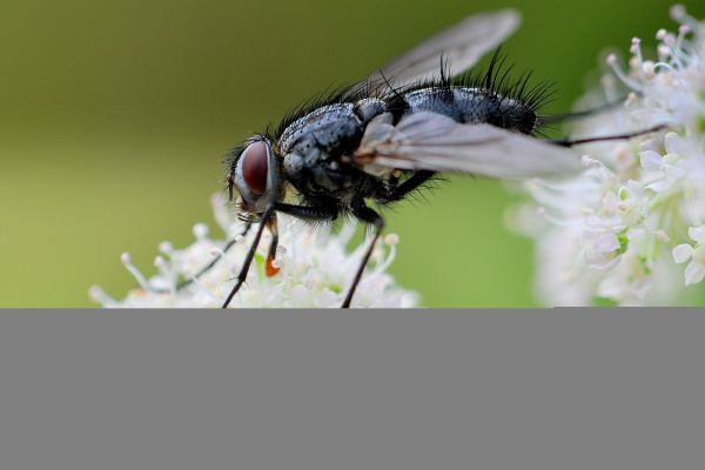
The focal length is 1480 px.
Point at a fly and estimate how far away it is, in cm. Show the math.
Position in the image: (396, 140)
Opposite edges: (188, 281), (653, 129)
Apparent size = sqrt((653 - 188)**2 + (281 - 129)**2) = 489 px
Physical size ~ 1.6 cm
Depth = focal length * physical size / apparent size = 1480 * 1.6 / 489 = 4.8 cm
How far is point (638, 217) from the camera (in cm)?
4.7
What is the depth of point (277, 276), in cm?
4.9
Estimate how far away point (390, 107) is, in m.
0.048
